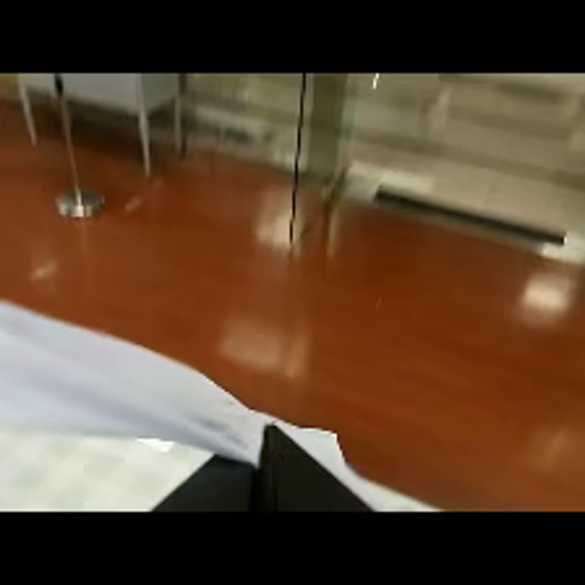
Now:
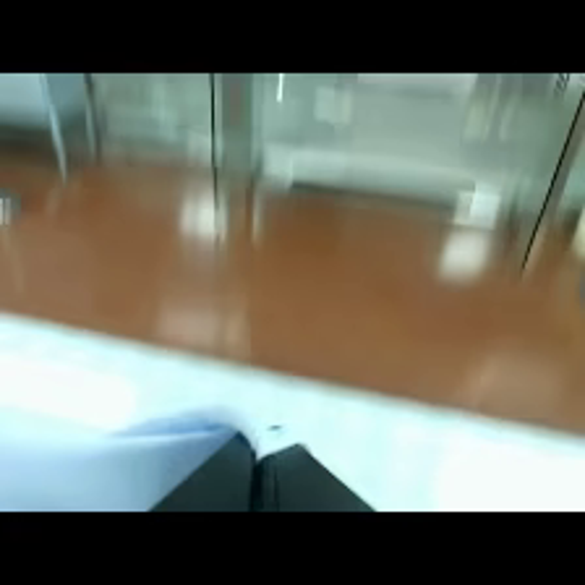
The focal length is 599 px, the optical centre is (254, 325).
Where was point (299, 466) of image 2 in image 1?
on the gripper
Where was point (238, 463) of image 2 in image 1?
on the gripper
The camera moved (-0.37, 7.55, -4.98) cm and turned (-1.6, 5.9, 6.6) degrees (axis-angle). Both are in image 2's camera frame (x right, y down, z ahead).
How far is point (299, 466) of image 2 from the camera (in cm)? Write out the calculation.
In image 1: it moves with the camera, so can't triangulate
Estimated depth: about 16.0 cm
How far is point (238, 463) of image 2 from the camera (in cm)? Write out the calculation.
In image 1: it moves with the camera, so can't triangulate
Estimated depth: about 16.1 cm
